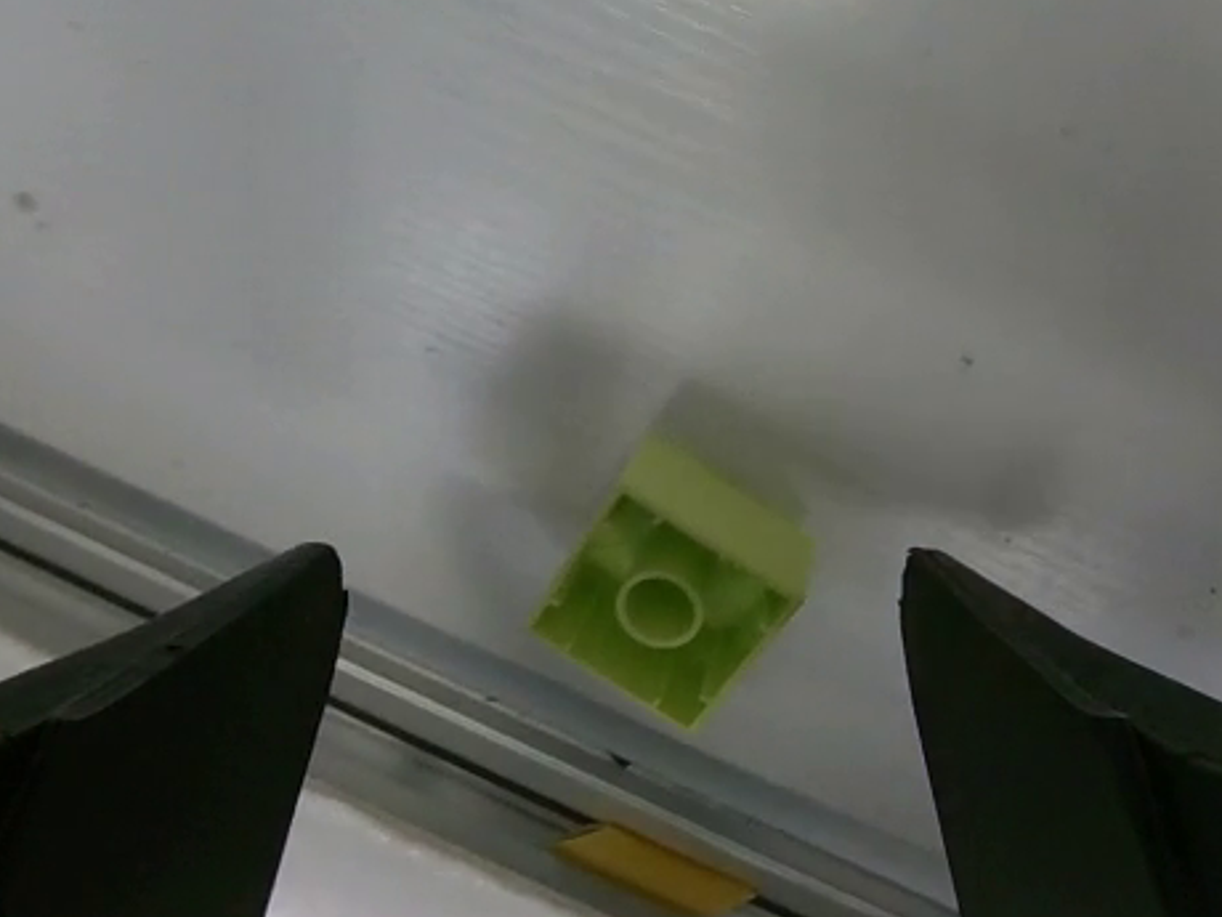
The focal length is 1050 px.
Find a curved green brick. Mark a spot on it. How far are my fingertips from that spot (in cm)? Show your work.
Where the fingertips would meet: pixel (617, 573), depth ≈ 14.9 cm
Curved green brick: pixel (684, 578), depth ≈ 15.3 cm
Ahead = object depth - fingertip depth = 15.3 - 14.9 = 0.4 cm
Right of the fingertips ≈ 1.0 cm
Down from the fingertips ≈ 0.1 cm
Total distance = sqrt(ahead^2 + right^2 + down^2) = sqrt(0.4^2 + 1.0^2 + 0.1^2) = 1.1 cm
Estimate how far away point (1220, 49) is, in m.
0.13
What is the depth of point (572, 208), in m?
0.16
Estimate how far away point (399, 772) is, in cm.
20.9
